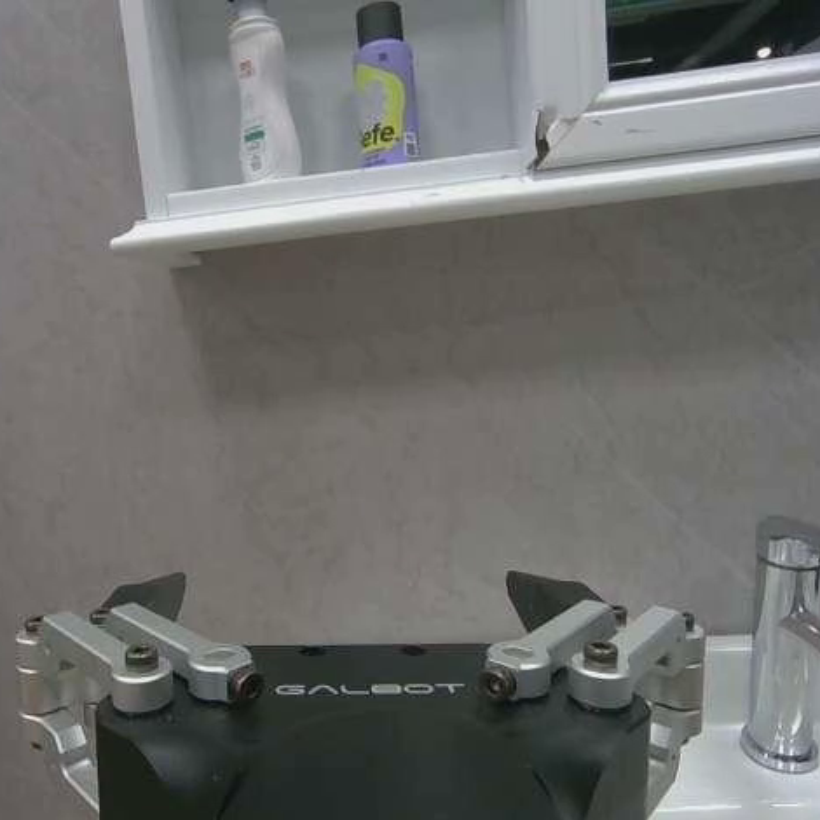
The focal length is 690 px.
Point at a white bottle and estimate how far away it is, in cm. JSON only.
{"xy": [267, 143], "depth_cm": 50.5}
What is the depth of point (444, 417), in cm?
59.4
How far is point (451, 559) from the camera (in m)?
0.613
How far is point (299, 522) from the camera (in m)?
0.624
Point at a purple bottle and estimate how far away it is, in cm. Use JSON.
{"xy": [384, 60], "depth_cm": 49.1}
